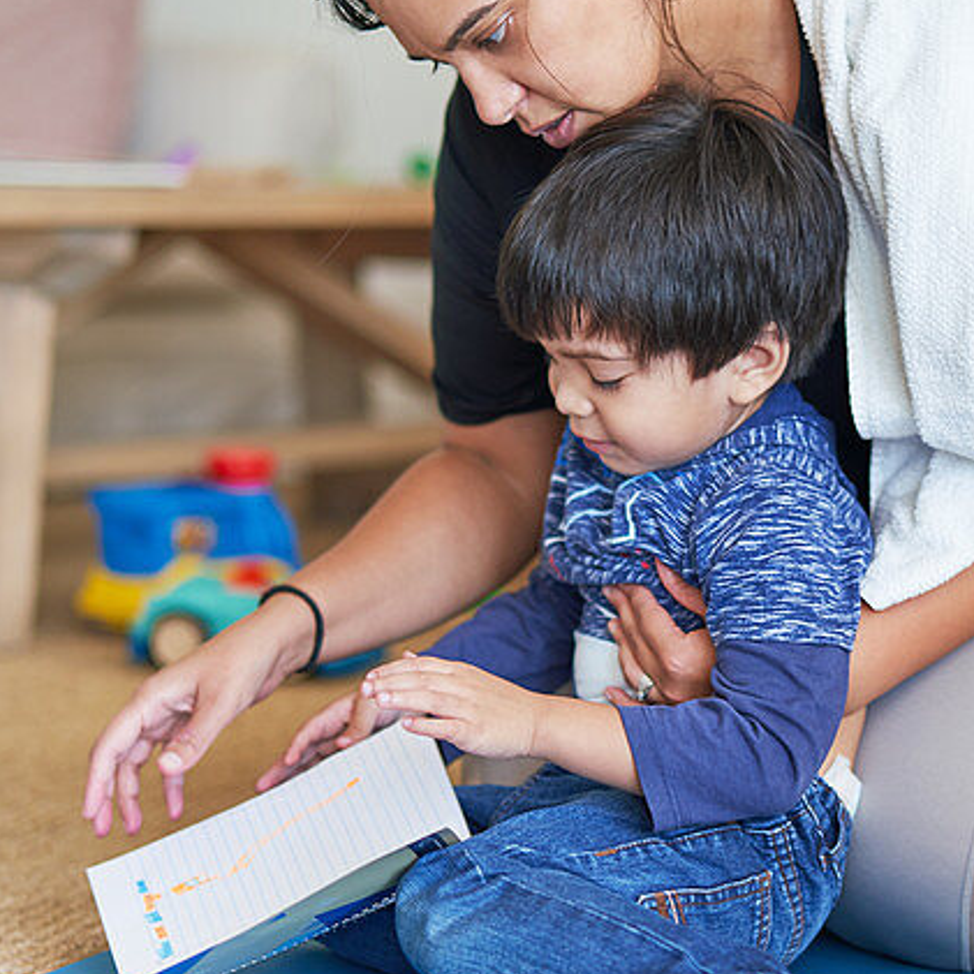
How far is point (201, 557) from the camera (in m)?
2.266
